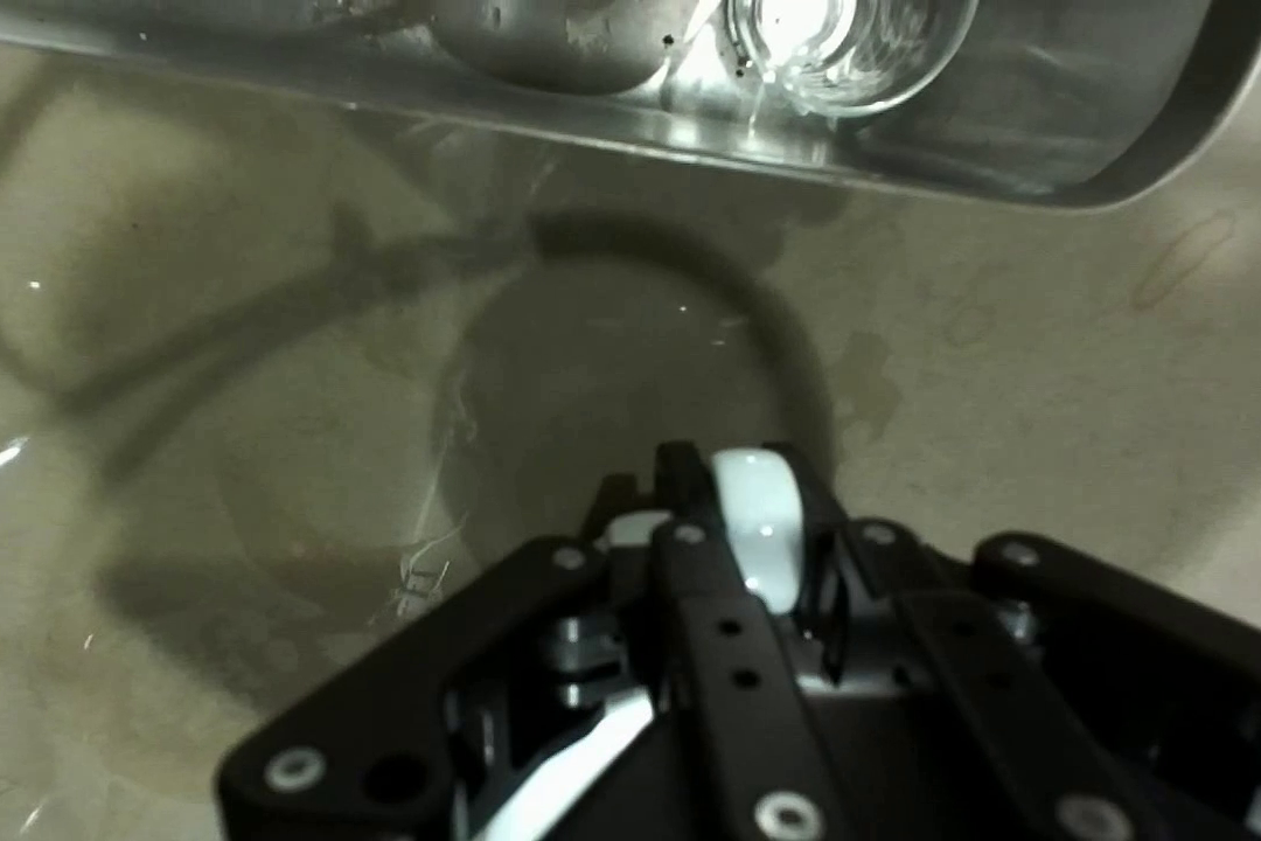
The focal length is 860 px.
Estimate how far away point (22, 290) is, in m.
0.183
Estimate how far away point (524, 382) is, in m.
0.194
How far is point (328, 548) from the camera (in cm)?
20.8
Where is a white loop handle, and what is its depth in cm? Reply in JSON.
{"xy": [761, 533], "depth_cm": 13.9}
